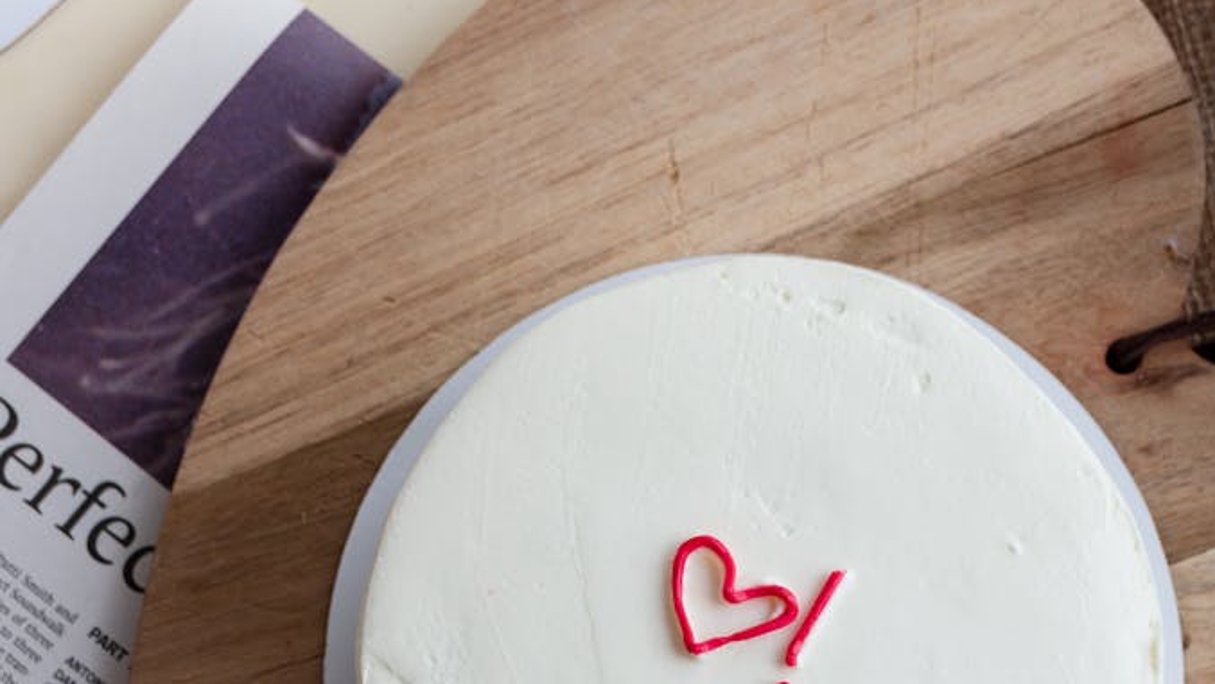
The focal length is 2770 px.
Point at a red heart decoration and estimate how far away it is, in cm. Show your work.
Position in the image: (729, 598)
Edges: (672, 566), (792, 625)
Span in the image = sqrt((792 - 672)**2 + (625 - 566)**2) = 134 px
Real span ~ 2.6 cm
Depth = focal length * real span / span in the image = 2770 * 2.6 / 134 = 53.7 cm
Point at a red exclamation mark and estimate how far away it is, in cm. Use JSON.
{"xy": [804, 632], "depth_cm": 54.8}
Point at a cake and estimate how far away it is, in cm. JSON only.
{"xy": [760, 645], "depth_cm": 55.0}
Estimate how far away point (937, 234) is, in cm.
61.2
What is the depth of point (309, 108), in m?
0.655
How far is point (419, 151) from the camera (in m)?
0.616
